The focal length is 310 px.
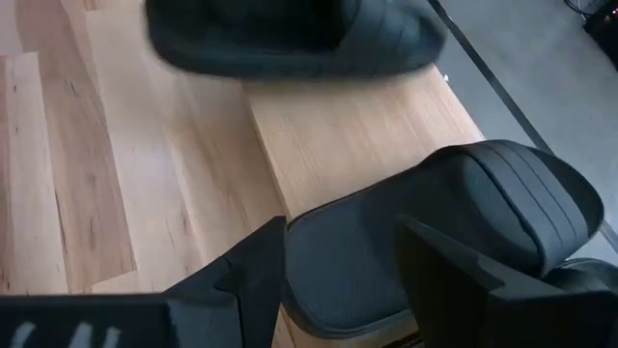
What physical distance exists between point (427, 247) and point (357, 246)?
10.8cm

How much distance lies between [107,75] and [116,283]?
7.58 inches

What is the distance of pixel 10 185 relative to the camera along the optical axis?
235 mm

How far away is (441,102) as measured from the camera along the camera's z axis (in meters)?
0.297

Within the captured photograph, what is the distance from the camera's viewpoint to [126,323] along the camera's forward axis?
1.41 inches

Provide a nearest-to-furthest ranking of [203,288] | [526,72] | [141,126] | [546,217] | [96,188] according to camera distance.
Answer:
[203,288], [546,217], [96,188], [141,126], [526,72]

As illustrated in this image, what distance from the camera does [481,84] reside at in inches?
69.13

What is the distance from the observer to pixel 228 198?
0.263m

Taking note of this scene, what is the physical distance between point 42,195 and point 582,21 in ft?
10.424

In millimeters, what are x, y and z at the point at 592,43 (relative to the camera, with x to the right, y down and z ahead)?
(1940, -925, 2175)

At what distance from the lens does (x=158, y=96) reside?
0.293 meters

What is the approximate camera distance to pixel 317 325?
16.2 centimetres

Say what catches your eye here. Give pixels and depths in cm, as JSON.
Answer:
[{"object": "slide", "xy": [362, 242], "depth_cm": 18.7}]

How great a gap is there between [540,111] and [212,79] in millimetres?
2017

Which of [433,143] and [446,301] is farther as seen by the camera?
[433,143]

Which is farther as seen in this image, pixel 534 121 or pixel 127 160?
pixel 534 121

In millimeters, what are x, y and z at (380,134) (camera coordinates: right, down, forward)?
(56, -34, 267)

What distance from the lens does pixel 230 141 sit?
0.941 ft
